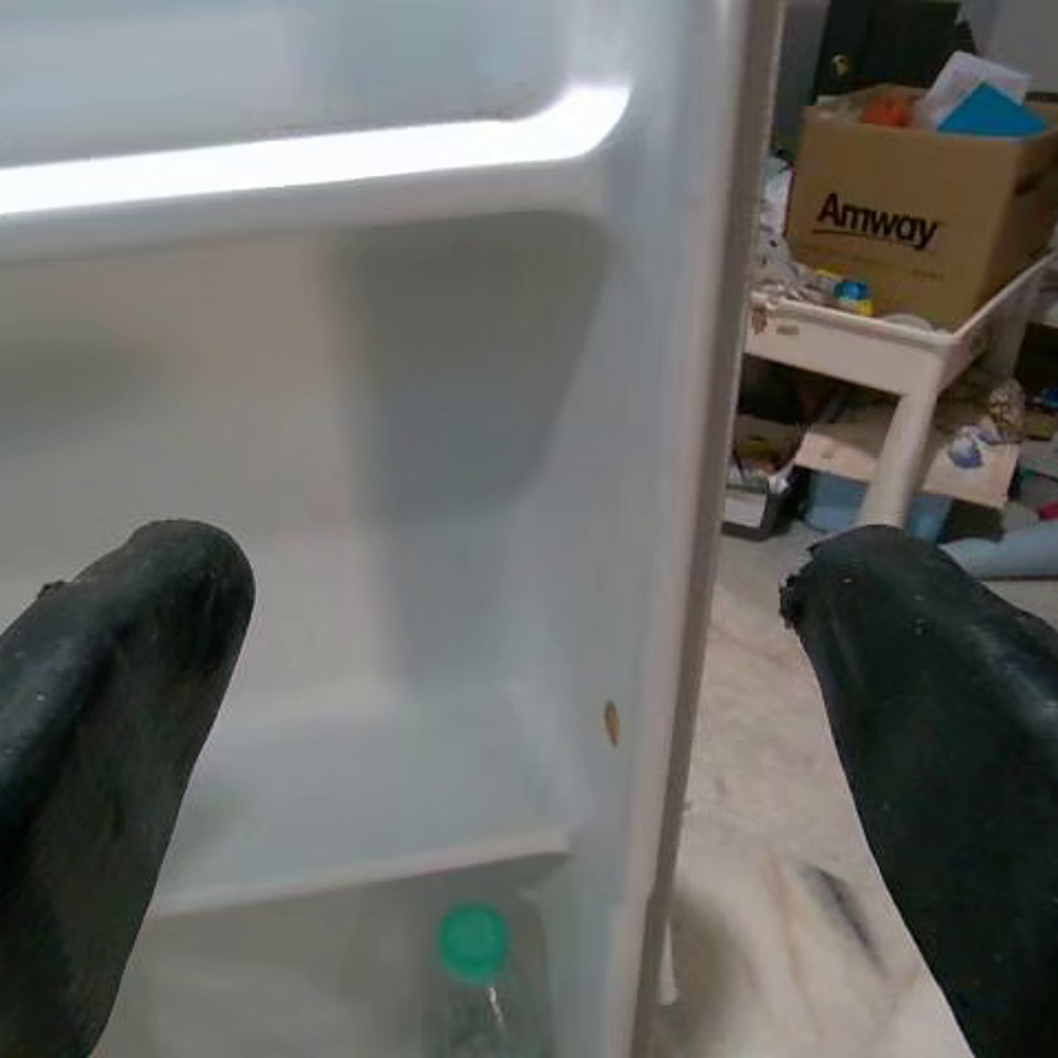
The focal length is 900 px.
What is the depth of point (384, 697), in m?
0.313
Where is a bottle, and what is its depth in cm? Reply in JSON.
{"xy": [479, 1012], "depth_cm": 40.7}
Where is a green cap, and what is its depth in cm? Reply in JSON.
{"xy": [474, 942], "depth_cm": 37.6}
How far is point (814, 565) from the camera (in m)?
0.102
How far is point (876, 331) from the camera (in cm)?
121.8
